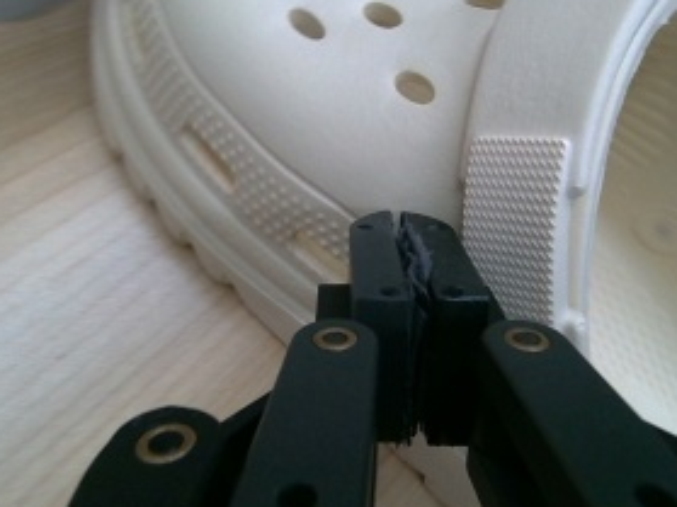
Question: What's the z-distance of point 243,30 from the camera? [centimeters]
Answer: 11.4 centimeters

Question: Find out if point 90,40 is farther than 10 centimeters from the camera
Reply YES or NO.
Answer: YES

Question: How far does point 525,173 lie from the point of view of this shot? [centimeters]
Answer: 9.0 centimeters

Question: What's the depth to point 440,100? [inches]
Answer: 4.2 inches

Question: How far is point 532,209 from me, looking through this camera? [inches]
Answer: 3.6 inches

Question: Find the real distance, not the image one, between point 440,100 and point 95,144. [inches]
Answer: 3.9 inches

